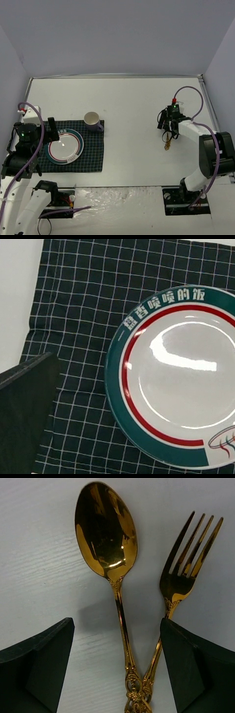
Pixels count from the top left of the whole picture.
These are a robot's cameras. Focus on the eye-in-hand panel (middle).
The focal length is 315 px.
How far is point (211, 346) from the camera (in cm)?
36.2
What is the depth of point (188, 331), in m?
0.365
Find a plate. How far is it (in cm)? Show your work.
Location: (190, 375)
Endpoints: (161, 462), (220, 288)
Span in the image = √((220 - 161)² + (462 - 288)²) = 184 px
Physical span ≈ 19.8 cm
Distance = focal length · physical span / span in the image = 315 · 19.8 / 184 = 33.9 cm
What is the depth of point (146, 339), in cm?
36.0
